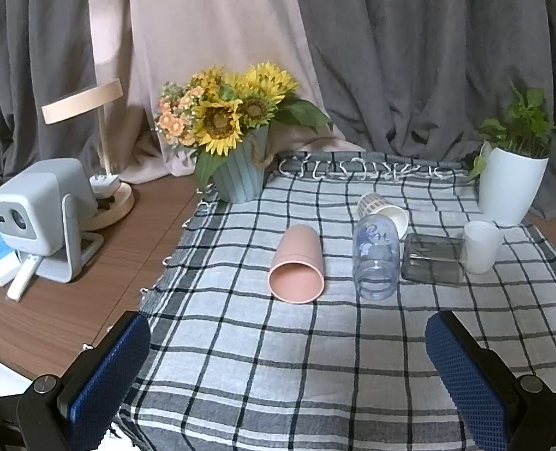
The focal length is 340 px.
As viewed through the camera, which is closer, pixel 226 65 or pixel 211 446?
pixel 211 446

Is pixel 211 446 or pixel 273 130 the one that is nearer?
pixel 211 446

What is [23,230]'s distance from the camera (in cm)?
42.2

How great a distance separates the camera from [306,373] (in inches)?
13.80

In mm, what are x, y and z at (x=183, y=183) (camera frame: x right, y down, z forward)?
(-231, -100, 789)

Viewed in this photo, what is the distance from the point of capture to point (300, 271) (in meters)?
0.457

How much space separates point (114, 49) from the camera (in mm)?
631

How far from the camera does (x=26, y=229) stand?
0.419 m

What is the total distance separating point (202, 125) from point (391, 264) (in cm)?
35.9

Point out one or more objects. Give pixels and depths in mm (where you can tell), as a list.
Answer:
- pink cup (297, 265)
- projector (40, 213): 415 mm
- sunflower vase (236, 170): 629 mm
- grey glass box (432, 257)
- paper cup (381, 207): 507 mm
- clear plastic cup (375, 255)

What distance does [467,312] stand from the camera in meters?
0.393

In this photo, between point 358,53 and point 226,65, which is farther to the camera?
point 226,65

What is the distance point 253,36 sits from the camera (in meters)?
0.605

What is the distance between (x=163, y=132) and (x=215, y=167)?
0.356 feet

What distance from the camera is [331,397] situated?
1.055 ft

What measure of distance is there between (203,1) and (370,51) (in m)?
0.353

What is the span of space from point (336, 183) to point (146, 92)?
0.507 m

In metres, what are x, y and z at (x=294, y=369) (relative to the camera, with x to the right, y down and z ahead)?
(0.018, 0.164, 0.357)
